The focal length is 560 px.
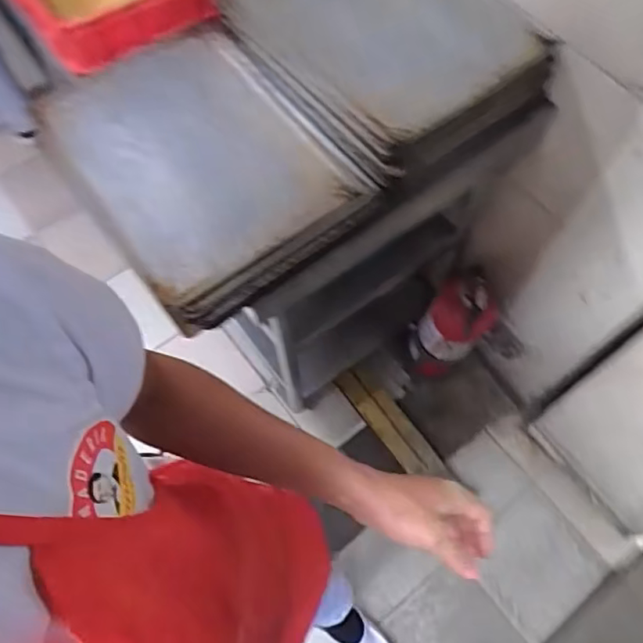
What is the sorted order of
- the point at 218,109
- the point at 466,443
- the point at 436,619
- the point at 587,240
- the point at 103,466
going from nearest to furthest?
the point at 103,466 → the point at 218,109 → the point at 587,240 → the point at 436,619 → the point at 466,443

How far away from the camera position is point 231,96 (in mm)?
914

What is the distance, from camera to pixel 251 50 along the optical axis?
39.01 inches

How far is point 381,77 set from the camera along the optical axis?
1299mm

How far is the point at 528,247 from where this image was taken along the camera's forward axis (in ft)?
3.874

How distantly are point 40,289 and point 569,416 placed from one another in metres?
1.321

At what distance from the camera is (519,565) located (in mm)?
1466

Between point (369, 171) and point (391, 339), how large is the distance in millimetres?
784

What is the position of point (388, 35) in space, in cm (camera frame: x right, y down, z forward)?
(13.5, -57.7, 114.0)

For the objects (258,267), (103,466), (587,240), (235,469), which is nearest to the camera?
(103,466)

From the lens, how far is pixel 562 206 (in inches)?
42.94

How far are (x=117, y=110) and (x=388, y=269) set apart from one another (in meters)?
0.639

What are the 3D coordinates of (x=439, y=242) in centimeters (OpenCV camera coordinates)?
(26.3, -17.7, 126.2)

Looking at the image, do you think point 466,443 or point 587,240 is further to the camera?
point 466,443

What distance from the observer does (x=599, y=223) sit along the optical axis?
1.024 meters

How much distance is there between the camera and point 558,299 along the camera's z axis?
1.221 m

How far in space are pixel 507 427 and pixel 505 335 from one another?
0.947 ft

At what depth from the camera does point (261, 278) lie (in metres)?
0.777

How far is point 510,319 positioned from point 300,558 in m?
0.879

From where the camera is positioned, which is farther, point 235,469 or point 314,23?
point 314,23

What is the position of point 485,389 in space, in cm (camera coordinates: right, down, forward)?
(45.1, 18.9, 155.6)

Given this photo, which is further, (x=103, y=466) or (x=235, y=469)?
(x=235, y=469)

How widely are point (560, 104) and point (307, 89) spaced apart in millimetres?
416
